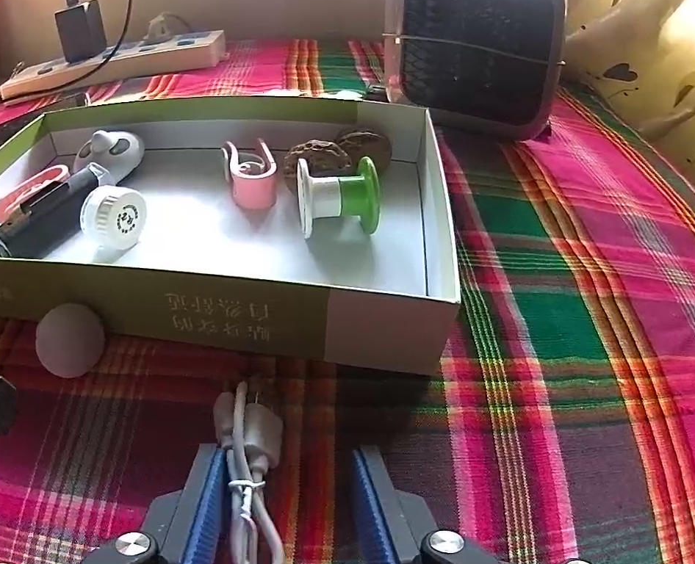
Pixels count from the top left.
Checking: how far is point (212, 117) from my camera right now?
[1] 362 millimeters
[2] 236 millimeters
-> 2
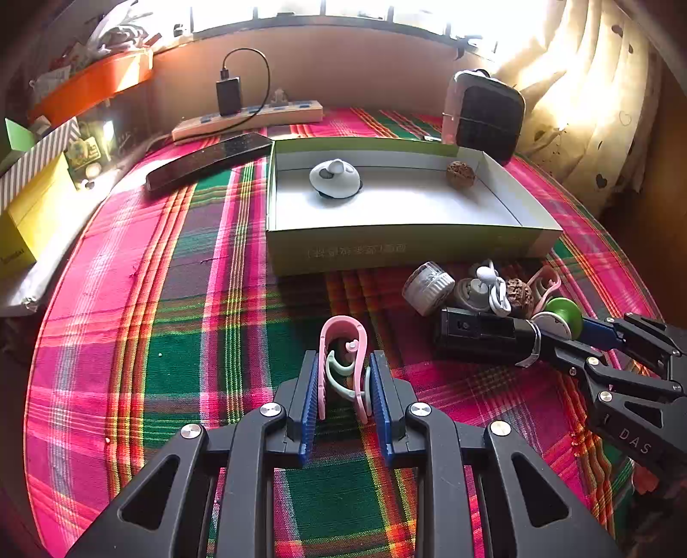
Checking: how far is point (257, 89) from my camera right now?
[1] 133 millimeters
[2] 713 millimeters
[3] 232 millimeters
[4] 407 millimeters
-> 4
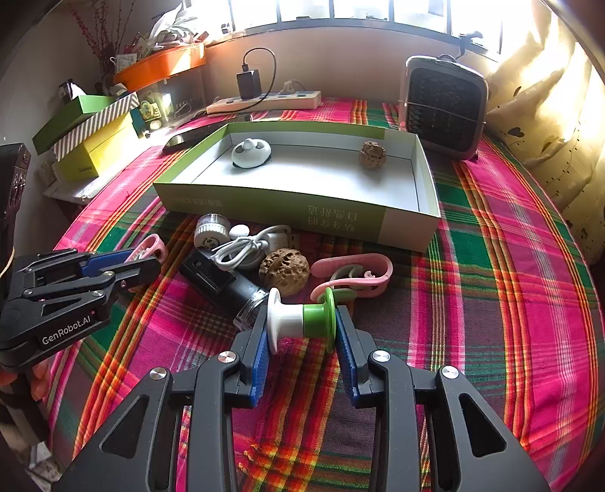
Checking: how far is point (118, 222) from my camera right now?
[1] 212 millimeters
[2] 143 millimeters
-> 1
